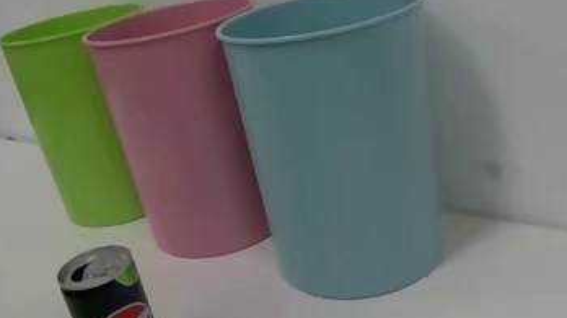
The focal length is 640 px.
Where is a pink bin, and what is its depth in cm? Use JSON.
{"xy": [168, 92], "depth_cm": 55.4}
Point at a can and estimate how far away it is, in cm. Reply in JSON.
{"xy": [106, 297], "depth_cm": 42.4}
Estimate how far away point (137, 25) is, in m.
0.666
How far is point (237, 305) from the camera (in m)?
0.548
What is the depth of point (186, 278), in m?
0.602
